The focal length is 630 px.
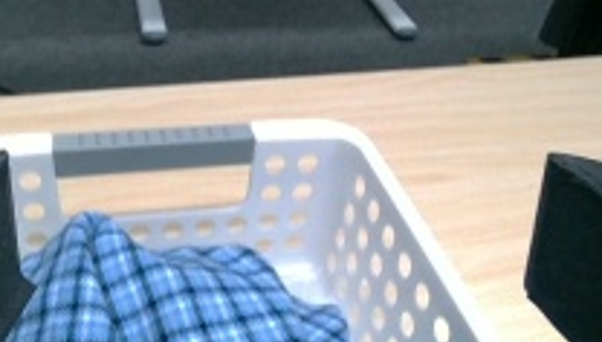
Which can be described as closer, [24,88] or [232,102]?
[232,102]

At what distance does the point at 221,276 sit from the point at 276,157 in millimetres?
89

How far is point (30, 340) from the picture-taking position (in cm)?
16.1

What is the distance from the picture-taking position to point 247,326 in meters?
0.17

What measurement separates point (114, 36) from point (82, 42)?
0.09 metres

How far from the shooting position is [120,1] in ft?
6.14

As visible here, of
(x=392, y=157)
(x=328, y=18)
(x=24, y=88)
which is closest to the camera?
(x=392, y=157)

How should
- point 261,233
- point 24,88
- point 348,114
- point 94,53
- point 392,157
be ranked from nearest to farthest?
point 261,233, point 392,157, point 348,114, point 24,88, point 94,53

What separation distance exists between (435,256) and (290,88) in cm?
23.3

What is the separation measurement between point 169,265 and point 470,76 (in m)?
0.36

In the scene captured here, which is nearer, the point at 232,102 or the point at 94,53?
the point at 232,102

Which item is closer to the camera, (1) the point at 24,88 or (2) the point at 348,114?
(2) the point at 348,114

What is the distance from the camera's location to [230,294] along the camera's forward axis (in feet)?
0.58

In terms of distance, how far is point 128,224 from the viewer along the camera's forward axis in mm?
258

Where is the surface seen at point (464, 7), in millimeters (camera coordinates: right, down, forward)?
(532, -545, 2162)

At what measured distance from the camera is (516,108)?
0.45 metres

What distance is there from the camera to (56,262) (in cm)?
17.7

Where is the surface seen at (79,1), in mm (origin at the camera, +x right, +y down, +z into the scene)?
(-679, -518, 1836)

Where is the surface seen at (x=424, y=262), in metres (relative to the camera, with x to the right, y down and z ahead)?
(0.040, 0.031, 0.219)

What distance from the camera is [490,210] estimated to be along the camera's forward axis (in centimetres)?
36.2

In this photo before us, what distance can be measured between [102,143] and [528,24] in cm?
211.3

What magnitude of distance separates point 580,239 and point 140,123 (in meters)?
0.32

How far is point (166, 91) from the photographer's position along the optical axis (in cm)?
40.5
